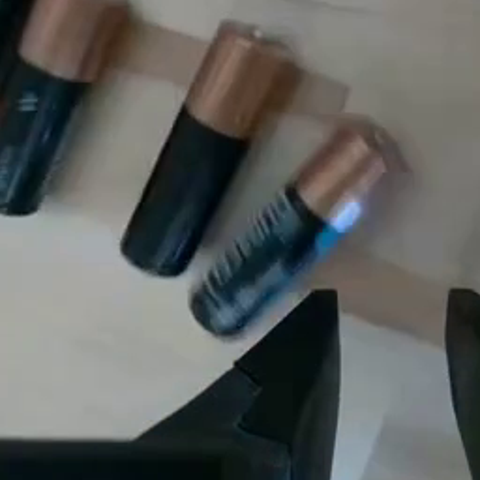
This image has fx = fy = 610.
Width of the copper-tipped battery near column 244, row 70 please. Use centimeters.
Answer: 1.3 centimeters
Check the length of the copper-tipped battery near column 244, row 70.
[a] 2.9 centimeters
[b] 1.1 centimeters
[c] 1.8 centimeters
[d] 4.8 centimeters
Answer: [d]
